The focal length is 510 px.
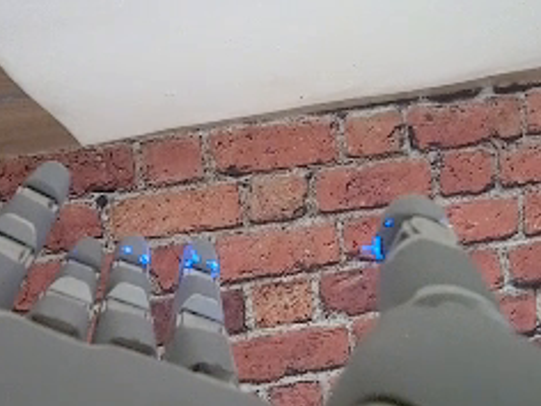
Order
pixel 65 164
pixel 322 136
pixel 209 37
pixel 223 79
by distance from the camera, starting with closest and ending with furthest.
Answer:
pixel 209 37 < pixel 223 79 < pixel 65 164 < pixel 322 136

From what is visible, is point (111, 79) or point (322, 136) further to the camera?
point (322, 136)

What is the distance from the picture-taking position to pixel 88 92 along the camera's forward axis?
1.320 ft

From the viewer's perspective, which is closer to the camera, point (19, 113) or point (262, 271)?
point (19, 113)

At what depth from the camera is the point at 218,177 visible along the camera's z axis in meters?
0.717

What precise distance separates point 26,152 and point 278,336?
0.416 meters

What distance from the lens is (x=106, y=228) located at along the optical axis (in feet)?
2.200

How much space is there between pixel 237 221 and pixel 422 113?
12.36 inches

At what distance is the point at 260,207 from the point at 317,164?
10.2 cm

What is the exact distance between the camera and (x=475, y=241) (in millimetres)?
820

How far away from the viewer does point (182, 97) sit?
474 millimetres

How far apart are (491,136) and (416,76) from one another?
1.000ft

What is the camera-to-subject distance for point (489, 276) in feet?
2.693

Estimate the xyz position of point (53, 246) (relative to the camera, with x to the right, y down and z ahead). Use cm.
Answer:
(-29.5, 5.5, 65.0)

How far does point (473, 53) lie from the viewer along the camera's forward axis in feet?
1.762

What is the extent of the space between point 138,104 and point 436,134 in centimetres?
49.9

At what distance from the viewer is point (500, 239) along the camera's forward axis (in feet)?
2.730

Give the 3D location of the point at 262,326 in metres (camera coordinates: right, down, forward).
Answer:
(-0.015, 0.163, 0.723)

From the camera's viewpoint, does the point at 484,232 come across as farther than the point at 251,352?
Yes

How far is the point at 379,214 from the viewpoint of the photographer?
0.780 m

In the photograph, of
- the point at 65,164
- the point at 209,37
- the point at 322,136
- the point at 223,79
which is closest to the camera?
the point at 209,37

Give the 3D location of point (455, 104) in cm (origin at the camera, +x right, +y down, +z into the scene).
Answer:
(26.3, -13.2, 82.2)

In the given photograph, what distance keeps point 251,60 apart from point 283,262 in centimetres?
37.2
